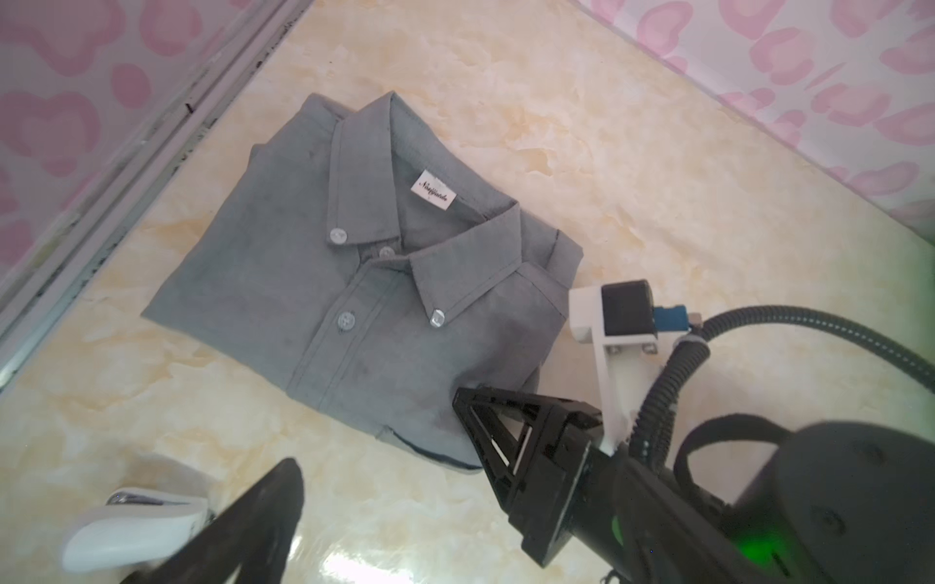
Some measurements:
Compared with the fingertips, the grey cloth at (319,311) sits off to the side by 9.8 cm left.
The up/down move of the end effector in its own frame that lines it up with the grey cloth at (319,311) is 3.2 cm down.
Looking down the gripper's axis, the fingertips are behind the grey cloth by 15.0 cm.
